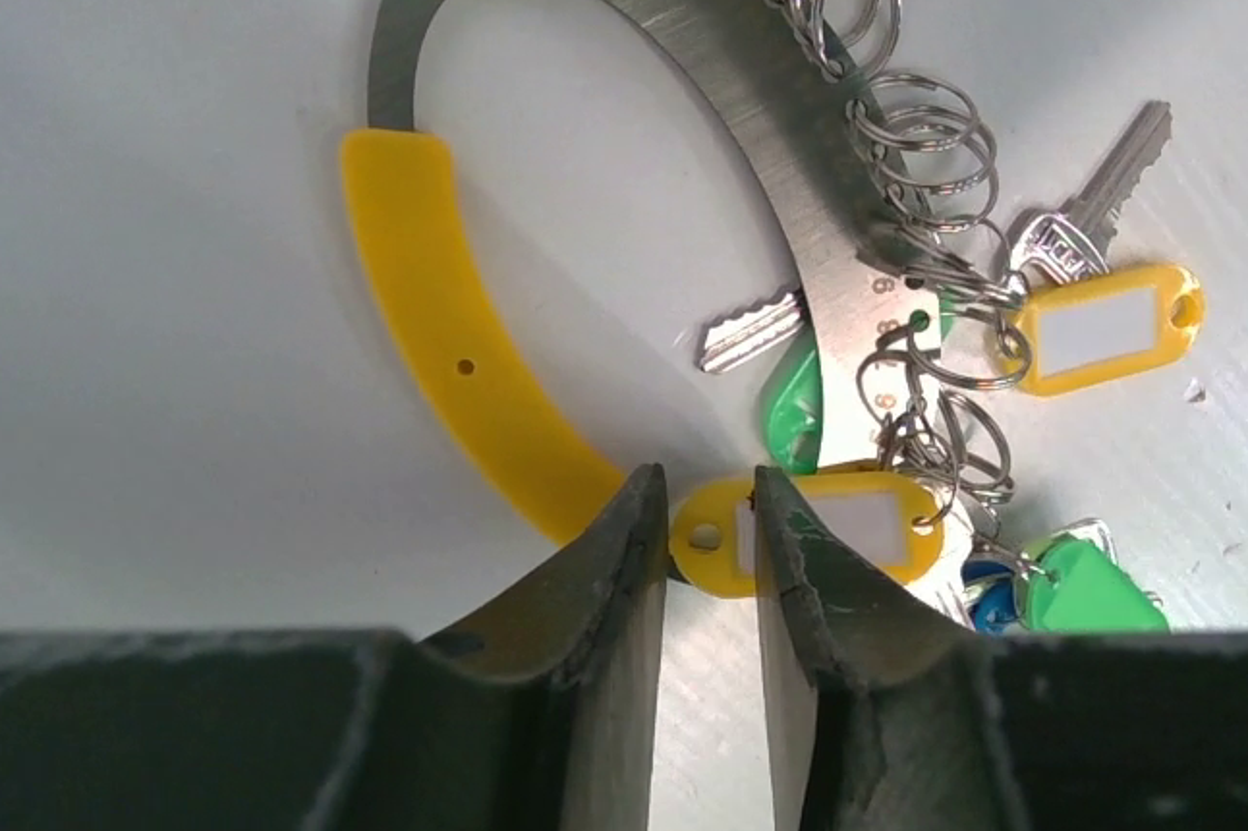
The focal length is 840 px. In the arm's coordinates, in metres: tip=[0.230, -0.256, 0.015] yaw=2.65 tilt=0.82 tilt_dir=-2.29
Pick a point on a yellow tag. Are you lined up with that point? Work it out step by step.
Yellow tag: pixel (868, 505)
Going straight down, the gripper lands at: (707, 484)
Error right in the image ≈ 0.029 m
Error up in the image ≈ -0.004 m
Image right, in the arm's axes = (cos(yaw), sin(yaw)) = (cos(2.65), sin(2.65)) = (-0.882, 0.472)
Image up, in the arm's axes = (-sin(yaw), cos(yaw)) = (-0.472, -0.882)
Move = error right · image right + error up · image up = 0.029 · (-0.882, 0.472) + (-0.004) · (-0.472, -0.882) = (-0.024, 0.017) m
Goal = tip + move = (0.230, -0.256) + (-0.024, 0.017) = (0.206, -0.239) m
Distance to move = √((-0.024)² + 0.017²) = 0.029 m
Lined up (within 0.02 m)? 0.029 ≥ 0.02, so no
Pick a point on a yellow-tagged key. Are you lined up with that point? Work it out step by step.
Yellow-tagged key: pixel (1113, 323)
Going straight down, the gripper lands at: (707, 484)
Error right in the image ≈ 0.088 m
Error up in the image ≈ 0.029 m
Image right, in the arm's axes = (cos(yaw), sin(yaw)) = (cos(2.65), sin(2.65)) = (-0.882, 0.472)
Image up, in the arm's axes = (-sin(yaw), cos(yaw)) = (-0.472, -0.882)
Move = error right · image right + error up · image up = 0.088 · (-0.882, 0.472) + 0.029 · (-0.472, -0.882) = (-0.091, 0.016) m
Goal = tip + move = (0.230, -0.256) + (-0.091, 0.016) = (0.139, -0.240) m
Distance to move = √((-0.091)² + 0.016²) = 0.092 m
Lined up (within 0.02 m)? 0.092 ≥ 0.02, so no
